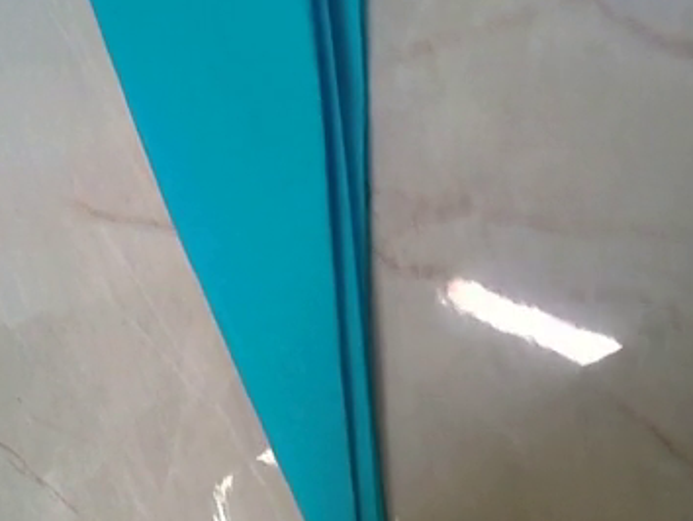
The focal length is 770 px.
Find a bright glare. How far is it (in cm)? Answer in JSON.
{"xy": [527, 322], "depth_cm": 6.1}
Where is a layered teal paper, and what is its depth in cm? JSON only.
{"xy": [228, 2], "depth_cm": 7.1}
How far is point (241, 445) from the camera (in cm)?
9.7
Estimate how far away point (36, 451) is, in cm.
14.8
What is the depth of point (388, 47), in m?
0.06
